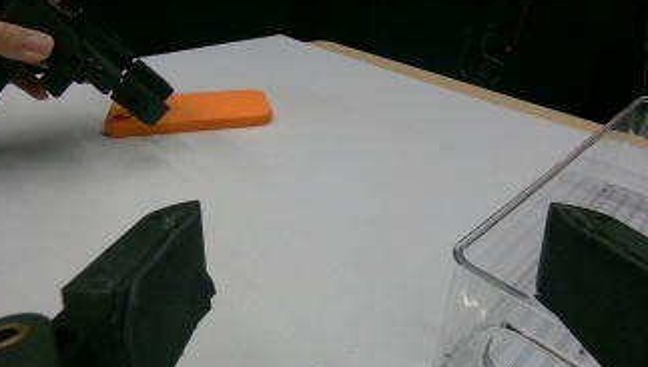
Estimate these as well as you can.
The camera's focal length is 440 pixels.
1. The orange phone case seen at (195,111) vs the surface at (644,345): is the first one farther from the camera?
Yep
